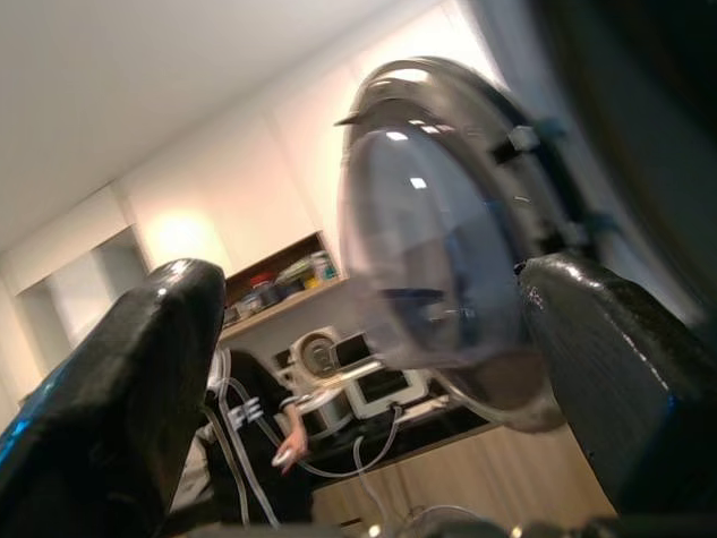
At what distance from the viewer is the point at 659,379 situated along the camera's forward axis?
2.40 inches

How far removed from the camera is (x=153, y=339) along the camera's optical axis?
0.07 m

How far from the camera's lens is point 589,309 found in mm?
75

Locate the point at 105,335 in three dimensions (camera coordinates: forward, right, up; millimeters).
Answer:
(66, -37, -10)

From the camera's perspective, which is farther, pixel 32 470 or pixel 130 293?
pixel 130 293

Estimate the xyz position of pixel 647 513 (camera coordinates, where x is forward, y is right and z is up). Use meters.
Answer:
(0.063, 0.040, -0.034)

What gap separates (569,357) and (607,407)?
1.2 centimetres

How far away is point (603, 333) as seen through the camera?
0.07m

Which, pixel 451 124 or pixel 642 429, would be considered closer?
pixel 642 429

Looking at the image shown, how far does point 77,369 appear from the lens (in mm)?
62

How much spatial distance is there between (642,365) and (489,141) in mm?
296

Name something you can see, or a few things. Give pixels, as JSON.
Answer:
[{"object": "person", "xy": [269, 440]}]

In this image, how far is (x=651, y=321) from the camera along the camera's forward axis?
0.07 metres

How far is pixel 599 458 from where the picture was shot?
7.5 centimetres

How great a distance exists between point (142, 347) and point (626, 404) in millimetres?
71

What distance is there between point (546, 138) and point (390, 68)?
0.553ft

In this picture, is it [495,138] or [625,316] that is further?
[495,138]

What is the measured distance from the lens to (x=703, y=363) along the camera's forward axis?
0.06 meters
